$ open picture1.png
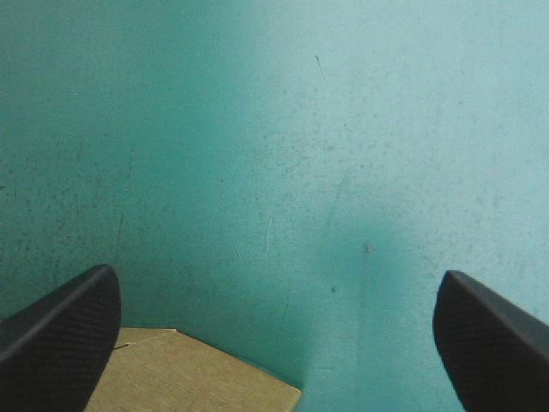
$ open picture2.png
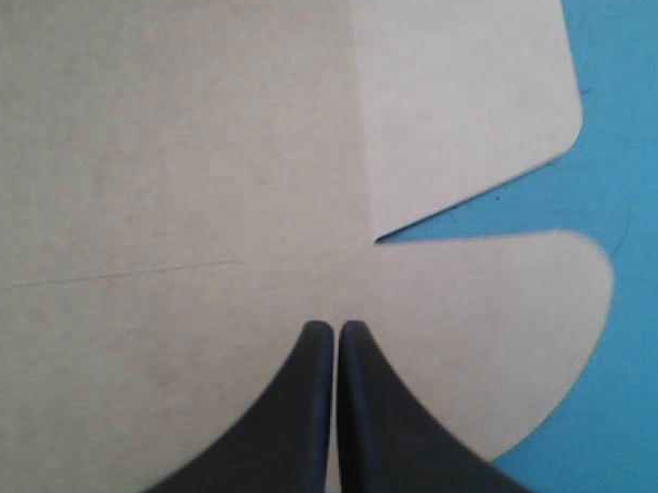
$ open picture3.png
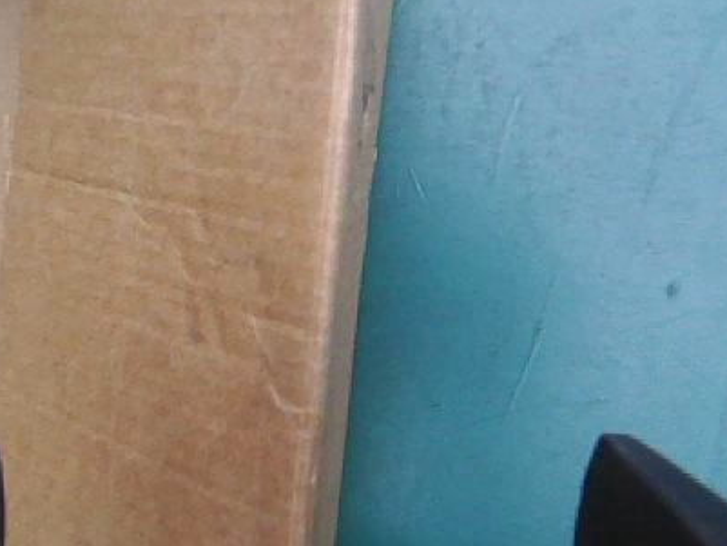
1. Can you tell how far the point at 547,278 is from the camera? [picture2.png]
about 22.7 centimeters
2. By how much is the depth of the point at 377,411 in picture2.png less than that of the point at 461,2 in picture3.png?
17.2 centimeters
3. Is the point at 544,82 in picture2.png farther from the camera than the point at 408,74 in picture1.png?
nope
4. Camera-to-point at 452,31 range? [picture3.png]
about 25.6 centimeters
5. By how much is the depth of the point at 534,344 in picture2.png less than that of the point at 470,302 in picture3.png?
3.7 centimeters
